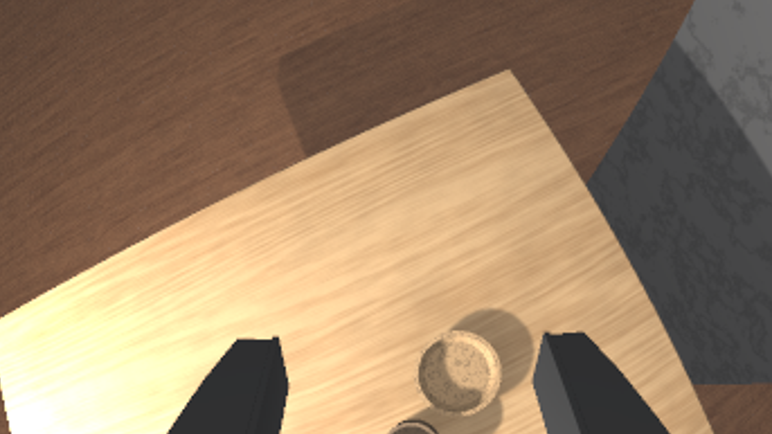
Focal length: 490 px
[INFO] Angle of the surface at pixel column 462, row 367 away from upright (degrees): 90°
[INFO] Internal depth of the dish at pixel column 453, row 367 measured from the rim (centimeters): 1.2 cm
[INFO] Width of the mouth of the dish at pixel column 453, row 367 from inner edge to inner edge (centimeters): 6.6 cm
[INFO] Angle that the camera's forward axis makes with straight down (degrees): 20°
